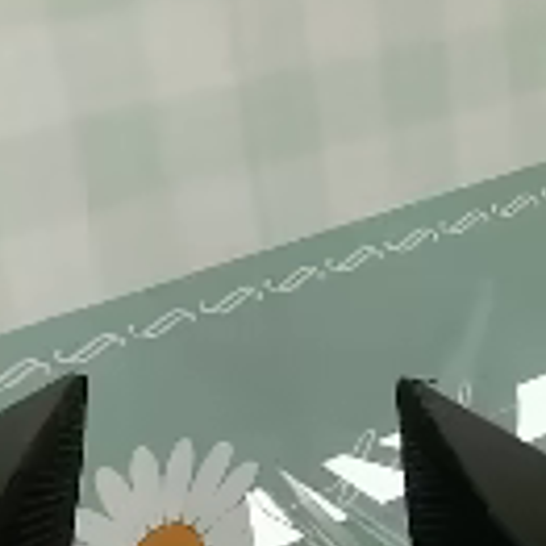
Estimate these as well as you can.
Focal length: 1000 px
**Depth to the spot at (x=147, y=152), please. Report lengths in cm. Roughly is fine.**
About 43 centimeters

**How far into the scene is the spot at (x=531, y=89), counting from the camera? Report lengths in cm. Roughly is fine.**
About 52 centimeters

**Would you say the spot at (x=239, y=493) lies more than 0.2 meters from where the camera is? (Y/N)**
Y

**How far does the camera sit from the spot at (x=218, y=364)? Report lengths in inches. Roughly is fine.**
About 18 inches

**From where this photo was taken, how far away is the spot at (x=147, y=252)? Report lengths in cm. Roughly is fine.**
About 43 centimeters

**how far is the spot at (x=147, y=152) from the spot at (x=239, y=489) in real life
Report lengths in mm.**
About 169 millimeters

